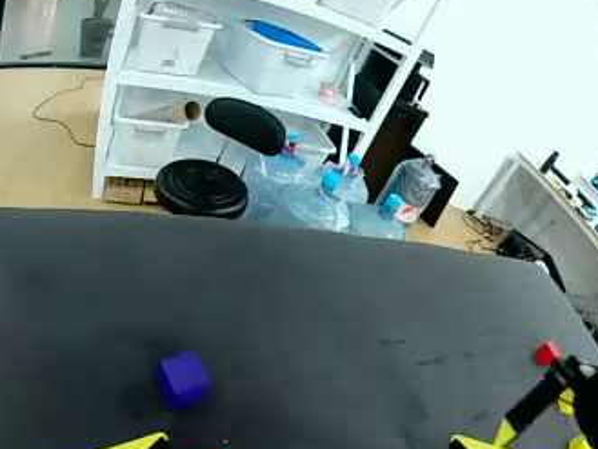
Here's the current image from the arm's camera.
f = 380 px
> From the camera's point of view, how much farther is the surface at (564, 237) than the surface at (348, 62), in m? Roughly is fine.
Approximately 0.8m.
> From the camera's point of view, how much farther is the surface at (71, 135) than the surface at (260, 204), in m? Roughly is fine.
Approximately 0.3m.
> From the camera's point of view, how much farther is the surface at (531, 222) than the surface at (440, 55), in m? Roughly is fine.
Approximately 0.9m.
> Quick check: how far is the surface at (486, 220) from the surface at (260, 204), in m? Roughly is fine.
Approximately 2.3m.
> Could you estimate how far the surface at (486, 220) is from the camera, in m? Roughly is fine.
Approximately 2.9m.
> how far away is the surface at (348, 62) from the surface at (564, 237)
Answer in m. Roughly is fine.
Approximately 2.3m.
